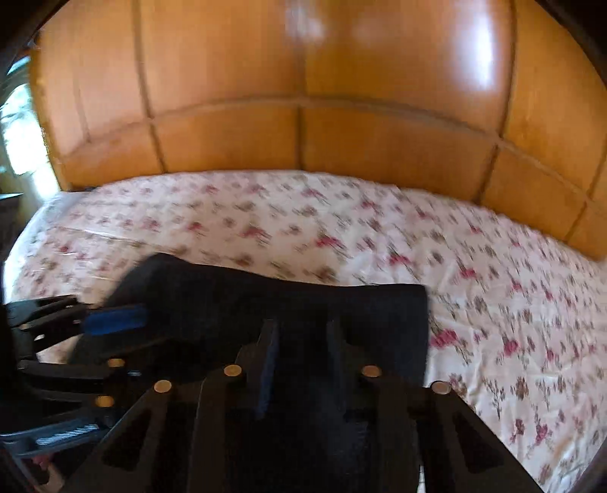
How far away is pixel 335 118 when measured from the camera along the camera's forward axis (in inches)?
14.43

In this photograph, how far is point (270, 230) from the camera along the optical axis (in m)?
0.31

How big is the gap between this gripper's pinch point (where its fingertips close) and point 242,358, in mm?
50

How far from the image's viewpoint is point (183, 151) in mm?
475

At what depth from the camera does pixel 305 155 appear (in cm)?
43.3

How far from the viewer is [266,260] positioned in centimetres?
27.5

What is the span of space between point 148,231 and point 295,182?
27.5 centimetres

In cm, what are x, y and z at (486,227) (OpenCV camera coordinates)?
(33.8, -6.3, 32.5)

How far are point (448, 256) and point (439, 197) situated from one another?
176 millimetres

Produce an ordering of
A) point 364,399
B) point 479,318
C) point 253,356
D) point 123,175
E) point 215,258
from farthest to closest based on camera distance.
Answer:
point 123,175 → point 215,258 → point 479,318 → point 253,356 → point 364,399

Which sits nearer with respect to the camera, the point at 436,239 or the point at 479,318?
the point at 479,318

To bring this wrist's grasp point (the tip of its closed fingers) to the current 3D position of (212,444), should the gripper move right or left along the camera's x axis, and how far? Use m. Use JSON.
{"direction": "left", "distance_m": 0.024}

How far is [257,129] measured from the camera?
414 mm

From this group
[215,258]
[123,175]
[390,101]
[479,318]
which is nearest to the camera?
[479,318]

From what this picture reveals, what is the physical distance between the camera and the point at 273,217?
331 mm

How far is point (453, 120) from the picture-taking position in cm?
29.7

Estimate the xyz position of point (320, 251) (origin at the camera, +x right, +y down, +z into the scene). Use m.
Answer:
(0.022, -0.013, 0.281)

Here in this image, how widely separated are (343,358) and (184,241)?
0.30 metres

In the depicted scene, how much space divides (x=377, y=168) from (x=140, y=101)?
0.60 m

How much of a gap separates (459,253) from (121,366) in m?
0.38

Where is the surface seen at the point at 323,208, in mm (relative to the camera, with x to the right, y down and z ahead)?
(33, -80, 342)

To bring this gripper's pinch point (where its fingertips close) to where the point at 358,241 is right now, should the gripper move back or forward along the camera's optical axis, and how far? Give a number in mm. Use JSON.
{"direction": "forward", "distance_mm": 163}

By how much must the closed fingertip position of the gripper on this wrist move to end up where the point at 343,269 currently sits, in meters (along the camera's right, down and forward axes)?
(0.046, -0.028, 0.132)

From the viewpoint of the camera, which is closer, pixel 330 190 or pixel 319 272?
pixel 319 272

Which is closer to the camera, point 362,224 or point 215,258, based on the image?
point 215,258

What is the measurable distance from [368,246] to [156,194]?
0.44 meters

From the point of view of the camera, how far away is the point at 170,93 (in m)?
0.36
